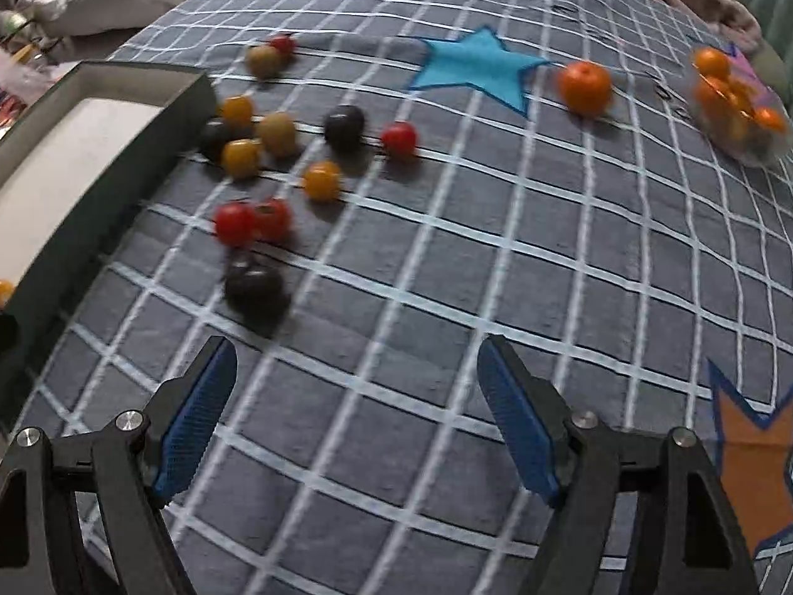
Query: Which side edge of the frame is the red tomato at [234, 219] farthest from: left or right?
(a) left (b) right
Result: b
Query: In the picture, if the dark fruit at [345, 123] slid a little to the left, would the sideways gap between the dark fruit at [345, 123] and the orange fruit at [586, 83] widen?
(a) yes (b) no
Result: a
Query: Trading the positions of the dark fruit at [345, 123] and the orange fruit at [586, 83], which of them, the orange fruit at [586, 83] or the dark fruit at [345, 123], moves to the left?
(a) the dark fruit (b) the orange fruit
Result: b
Query: If the items were listed from top to bottom as they appear in the image, would the dark fruit at [345, 123] come after the red tomato at [234, 219]?
(a) no (b) yes
Result: a
Query: If the photo is trimmed a little at a time from the top, which of the red tomato at [234, 219] or the dark fruit at [345, 123] gets cut off first?
(a) the dark fruit (b) the red tomato
Result: a
